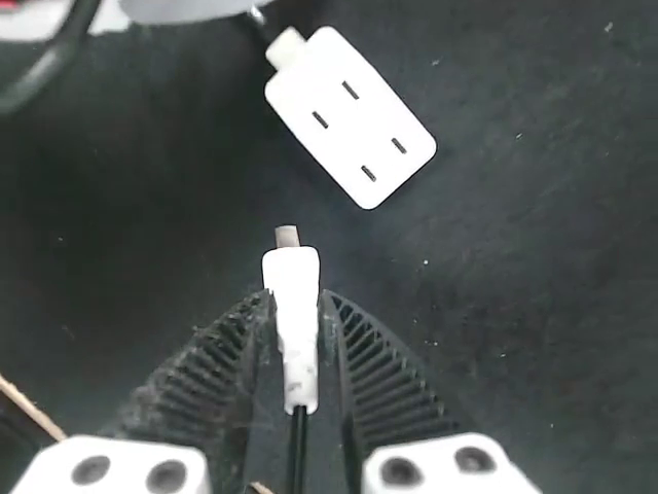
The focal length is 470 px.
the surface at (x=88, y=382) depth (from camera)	181 mm
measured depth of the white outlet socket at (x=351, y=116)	136 mm
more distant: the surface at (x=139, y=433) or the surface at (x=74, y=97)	the surface at (x=74, y=97)
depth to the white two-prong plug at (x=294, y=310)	125 mm
